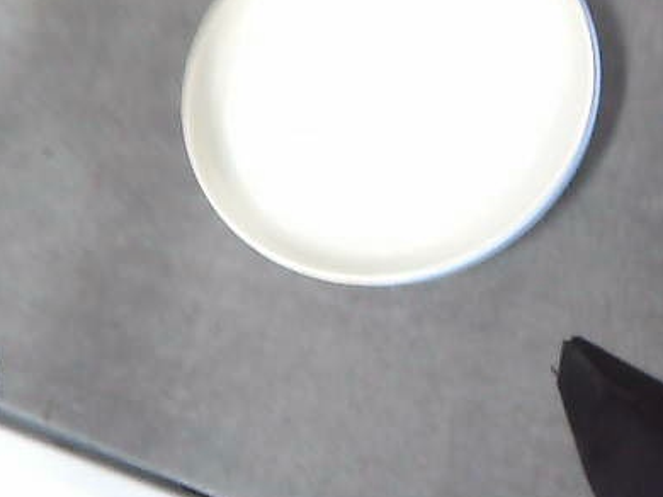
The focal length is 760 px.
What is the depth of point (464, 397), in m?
0.353
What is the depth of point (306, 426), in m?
0.378
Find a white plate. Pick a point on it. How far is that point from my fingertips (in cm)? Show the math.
Where the fingertips would meet: at (283, 364), depth ≈ 12.3 cm
White plate: at (393, 70), depth ≈ 40.1 cm
Forward = object depth − fingertip depth = 40.1 − 12.3 = 27.8 cm
Right of the fingertips ≈ 6.0 cm
Down from the fingertips ≈ -8.7 cm
Distance = √(forward² + right² + down²) = √(27.8² + 6.0² + (-8.7)²) = 29.7 cm
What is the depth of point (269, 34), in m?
0.426
